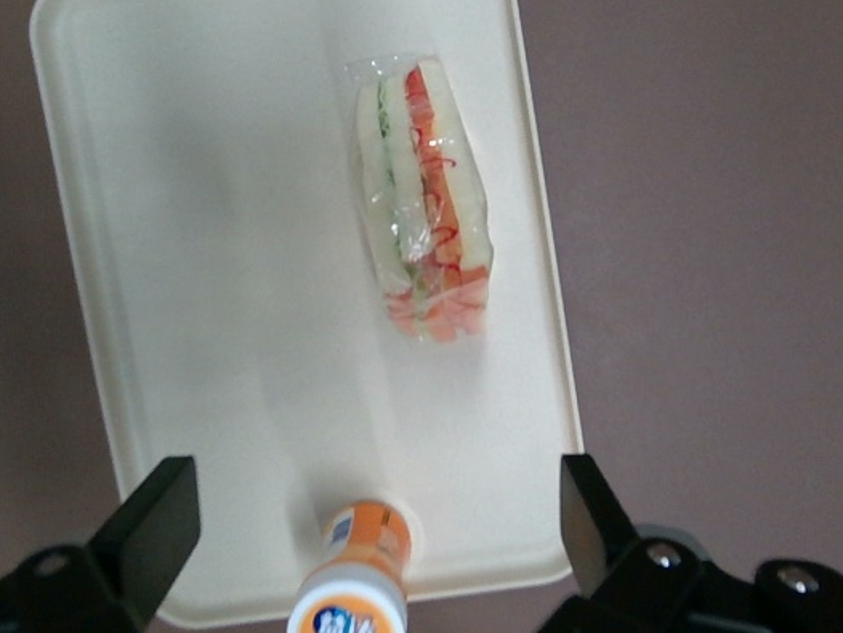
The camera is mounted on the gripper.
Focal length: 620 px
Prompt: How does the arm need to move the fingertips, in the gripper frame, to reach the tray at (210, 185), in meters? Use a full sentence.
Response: The displacement from the fingertips to the tray at (210, 185) in the end-effector frame is 0.112 m to the left, 0.064 m up and 0.203 m forward.

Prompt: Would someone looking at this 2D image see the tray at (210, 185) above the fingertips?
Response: Yes.

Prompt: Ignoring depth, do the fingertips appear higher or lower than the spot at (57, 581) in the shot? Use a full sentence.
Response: In the shot, the fingertips appear higher than the spot at (57, 581).

